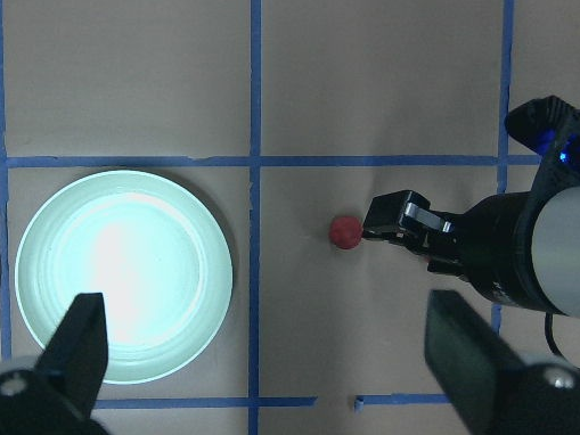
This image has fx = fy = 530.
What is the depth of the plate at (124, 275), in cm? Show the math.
Actual size ≈ 19.9 cm
Edges: (30, 220), (219, 327)
Size in the image = √((219 - 30)² + (327 - 220)²) = 217 px
Depth = focal length × actual size / size in the image = 530 × 19.9 / 217 = 48.6 cm
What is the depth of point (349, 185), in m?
0.51
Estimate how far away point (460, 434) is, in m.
0.53
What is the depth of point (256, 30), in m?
0.50
